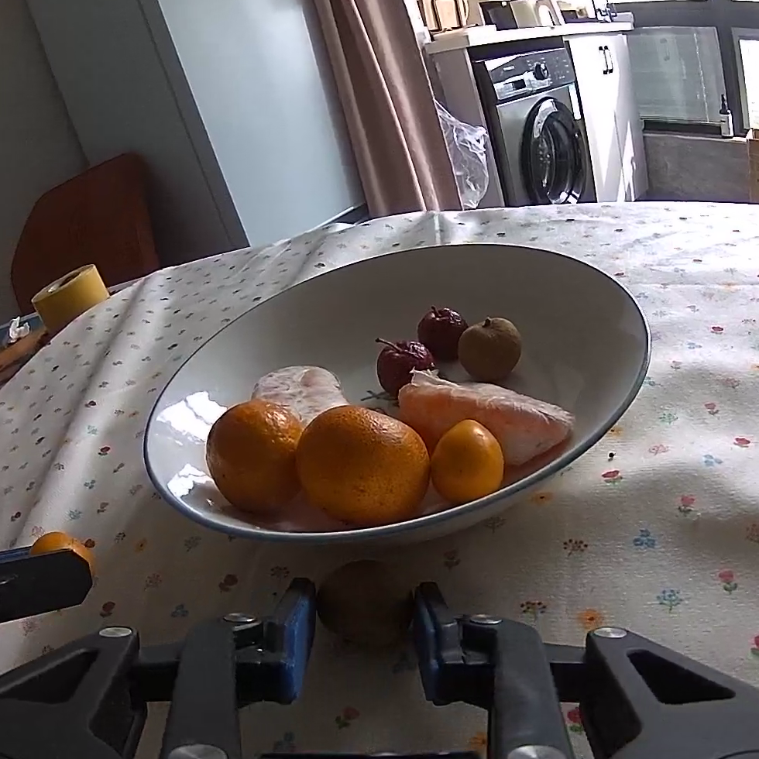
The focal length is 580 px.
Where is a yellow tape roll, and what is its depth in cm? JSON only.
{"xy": [82, 287], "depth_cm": 51.9}
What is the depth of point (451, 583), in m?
0.174
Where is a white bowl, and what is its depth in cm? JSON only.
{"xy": [582, 329], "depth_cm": 22.4}
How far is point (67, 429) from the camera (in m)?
0.320
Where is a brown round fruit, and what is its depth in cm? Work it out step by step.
Location: (491, 347)
Edges: (462, 364), (520, 337)
Apparent size = √((520 − 462)² + (364 − 337)²) = 64 px
Real size ≈ 2.7 cm
Distance = focal length × real size / apparent size = 580 × 2.7 / 64 = 24.5 cm
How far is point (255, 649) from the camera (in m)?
0.098
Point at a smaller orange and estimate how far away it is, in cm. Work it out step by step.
Location: (250, 448)
Edges: (250, 512), (257, 399)
Apparent size = √((257 − 250)² + (512 − 399)²) = 113 px
Real size ≈ 3.9 cm
Distance = focal length × real size / apparent size = 580 × 3.9 / 113 = 20.0 cm
